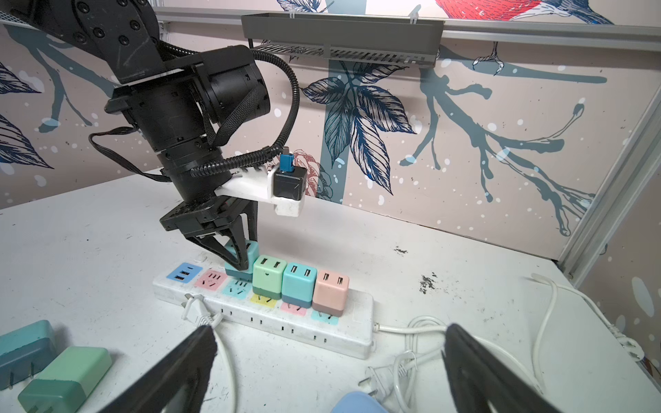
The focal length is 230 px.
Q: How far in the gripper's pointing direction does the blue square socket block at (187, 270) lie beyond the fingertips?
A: 201 millimeters.
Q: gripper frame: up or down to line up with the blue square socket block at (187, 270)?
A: Down.
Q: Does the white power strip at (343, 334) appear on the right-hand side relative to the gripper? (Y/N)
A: Y.
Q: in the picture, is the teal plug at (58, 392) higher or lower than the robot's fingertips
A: Lower.
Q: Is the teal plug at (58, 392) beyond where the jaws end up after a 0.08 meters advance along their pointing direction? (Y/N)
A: N.
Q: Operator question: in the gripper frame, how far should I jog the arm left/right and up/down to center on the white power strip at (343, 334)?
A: 18 millimeters right, 168 millimeters down.
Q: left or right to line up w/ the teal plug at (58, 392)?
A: Left.
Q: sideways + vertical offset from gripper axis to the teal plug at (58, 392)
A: 235 millimeters left, 142 millimeters down.
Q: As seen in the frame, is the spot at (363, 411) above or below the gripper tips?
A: Below.
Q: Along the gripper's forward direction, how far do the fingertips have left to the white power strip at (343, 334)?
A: 119 millimeters.
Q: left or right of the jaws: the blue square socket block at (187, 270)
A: Left.
